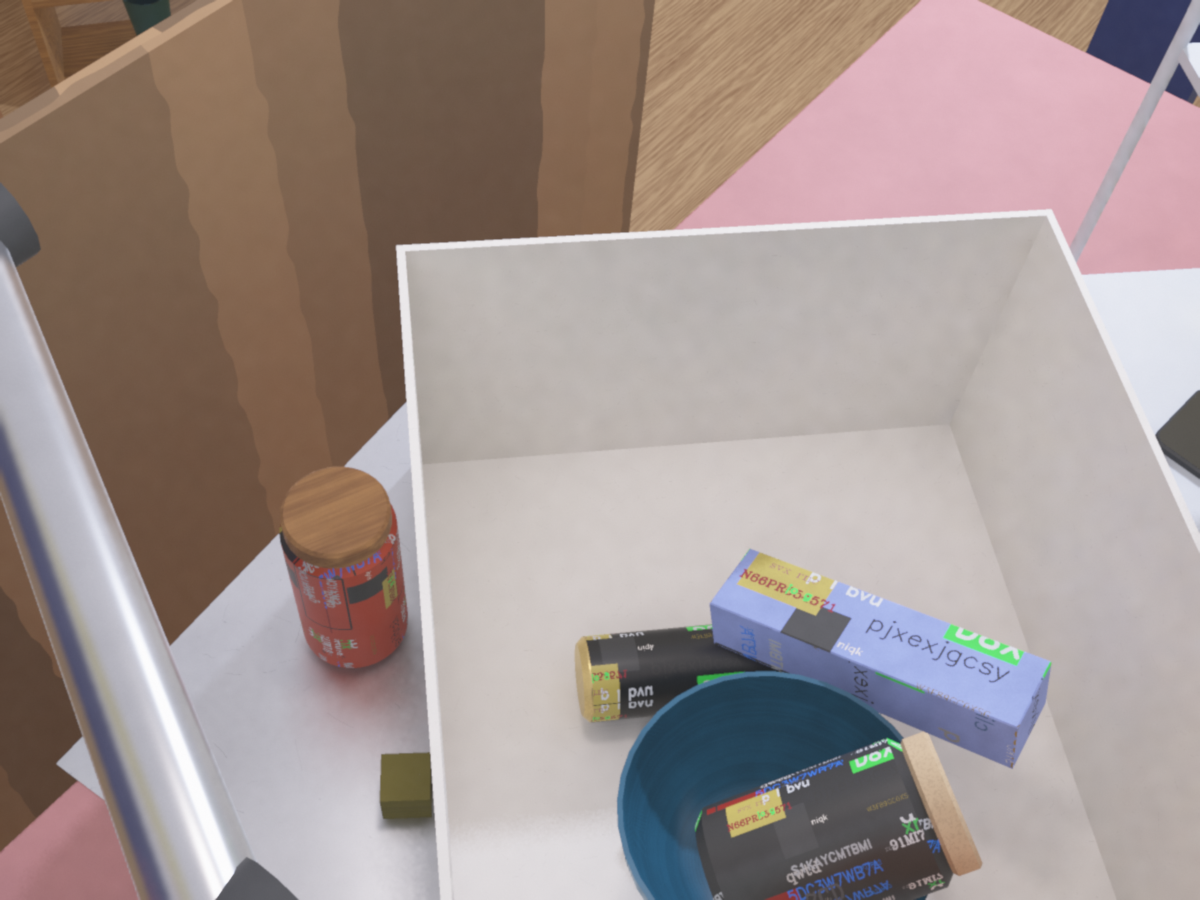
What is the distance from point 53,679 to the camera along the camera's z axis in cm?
134.2

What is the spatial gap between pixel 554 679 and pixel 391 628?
11.0 cm

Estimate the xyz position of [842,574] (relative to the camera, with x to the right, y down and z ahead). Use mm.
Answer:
(166, 85, 916)

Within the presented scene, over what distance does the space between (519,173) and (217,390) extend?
1.506 feet

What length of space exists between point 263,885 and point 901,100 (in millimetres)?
978

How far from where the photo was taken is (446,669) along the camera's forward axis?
85.7 centimetres

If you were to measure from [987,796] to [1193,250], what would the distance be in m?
0.548

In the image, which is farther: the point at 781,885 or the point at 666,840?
the point at 666,840

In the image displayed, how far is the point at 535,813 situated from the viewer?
0.806 m

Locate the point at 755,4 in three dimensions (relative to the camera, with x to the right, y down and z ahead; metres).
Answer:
(0.296, -0.848, 2.544)

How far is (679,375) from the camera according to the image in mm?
902

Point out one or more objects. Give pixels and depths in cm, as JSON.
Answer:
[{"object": "jar", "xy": [841, 830], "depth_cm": 63.9}, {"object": "cube", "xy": [406, 785], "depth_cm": 78.4}]

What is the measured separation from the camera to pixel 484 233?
1562 millimetres

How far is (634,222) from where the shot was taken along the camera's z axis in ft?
7.188

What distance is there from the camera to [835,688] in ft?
2.470

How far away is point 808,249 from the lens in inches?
32.12

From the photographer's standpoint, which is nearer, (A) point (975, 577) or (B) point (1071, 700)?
(B) point (1071, 700)

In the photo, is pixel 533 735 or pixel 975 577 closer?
pixel 533 735
